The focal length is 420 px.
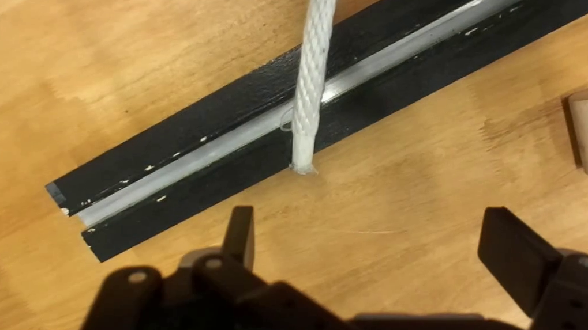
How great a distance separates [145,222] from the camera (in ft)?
0.974

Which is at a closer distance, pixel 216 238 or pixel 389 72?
pixel 389 72

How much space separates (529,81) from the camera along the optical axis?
1.079ft

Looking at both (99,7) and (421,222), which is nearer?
(99,7)

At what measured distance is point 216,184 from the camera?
291 millimetres

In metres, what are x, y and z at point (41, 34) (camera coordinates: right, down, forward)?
(-0.193, -0.100, 0.326)

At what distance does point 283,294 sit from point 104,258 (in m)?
0.250

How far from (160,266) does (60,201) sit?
0.108 m

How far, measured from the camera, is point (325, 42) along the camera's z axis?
0.841 feet

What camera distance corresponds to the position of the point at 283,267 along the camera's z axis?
36.7 cm

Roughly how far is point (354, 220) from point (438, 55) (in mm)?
150

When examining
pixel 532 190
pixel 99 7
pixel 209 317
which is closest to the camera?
pixel 209 317

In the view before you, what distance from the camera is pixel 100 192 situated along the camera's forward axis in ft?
0.958

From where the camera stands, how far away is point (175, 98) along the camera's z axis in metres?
0.336

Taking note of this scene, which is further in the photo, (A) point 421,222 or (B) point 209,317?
(A) point 421,222

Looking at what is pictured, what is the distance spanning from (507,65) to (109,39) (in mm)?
304

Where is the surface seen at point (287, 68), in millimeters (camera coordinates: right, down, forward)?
(-4, -62, 274)

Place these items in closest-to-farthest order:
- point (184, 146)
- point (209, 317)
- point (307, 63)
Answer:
point (209, 317) → point (307, 63) → point (184, 146)

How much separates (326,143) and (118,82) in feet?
0.573

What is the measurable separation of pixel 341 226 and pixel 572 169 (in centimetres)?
19.1

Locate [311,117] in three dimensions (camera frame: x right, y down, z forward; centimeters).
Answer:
(1.1, -3.0, 26.7)

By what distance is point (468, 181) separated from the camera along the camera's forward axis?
34.7 centimetres

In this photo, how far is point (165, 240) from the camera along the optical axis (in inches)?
14.26
